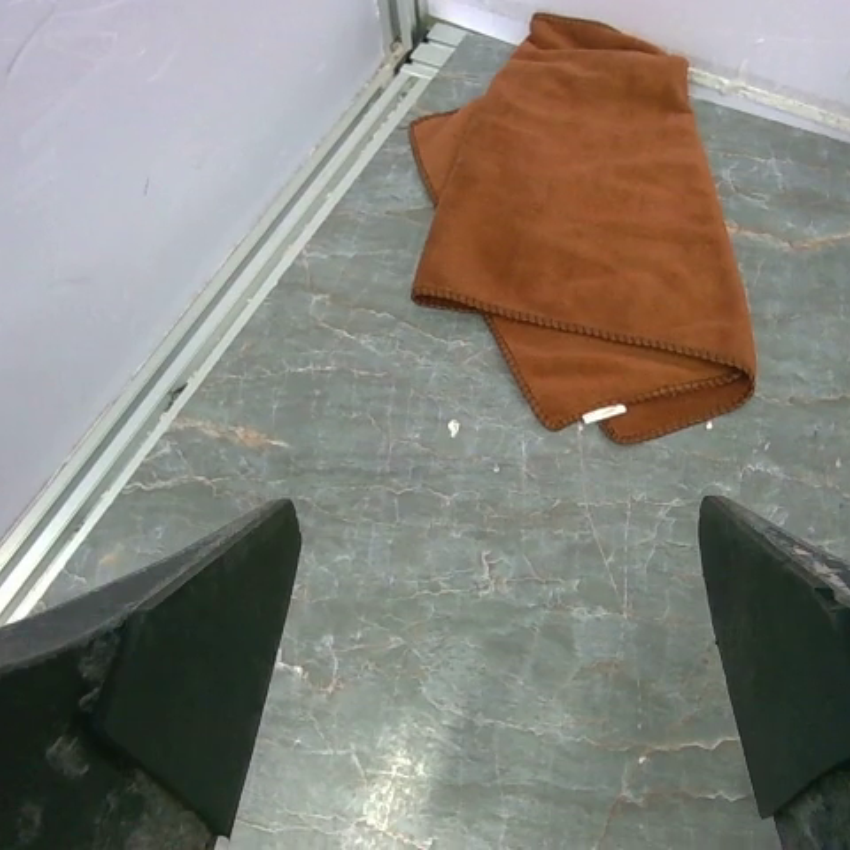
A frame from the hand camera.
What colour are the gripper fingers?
Black or very dark.
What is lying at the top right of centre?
It is a folded brown cloth with stitched edges.
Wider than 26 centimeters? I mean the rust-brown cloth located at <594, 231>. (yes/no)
No.
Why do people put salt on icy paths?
Salt lowers the freezing point of water, so it helps the ice melt.
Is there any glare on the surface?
Yes, a bright patch near the bottom.
